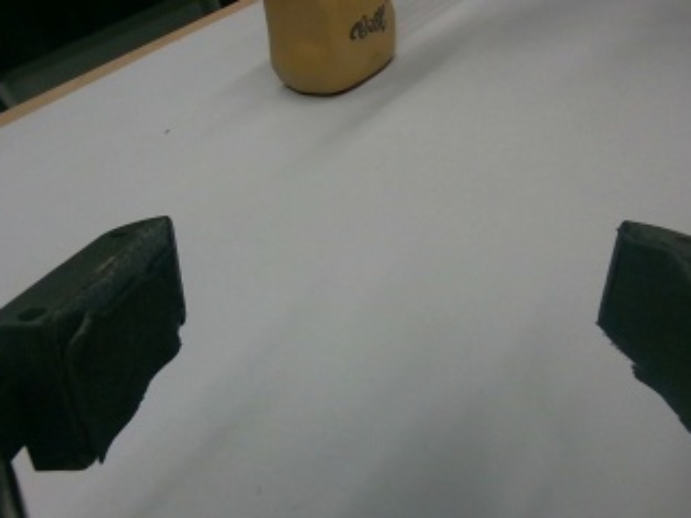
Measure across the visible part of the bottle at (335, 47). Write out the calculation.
Real size ≈ 7.8 cm
Opposite edges: (271, 47), (394, 47)
Size in the image = 394 - 271 = 123 px
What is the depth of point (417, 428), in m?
0.137
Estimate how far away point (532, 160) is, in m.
0.217
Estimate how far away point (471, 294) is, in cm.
16.8
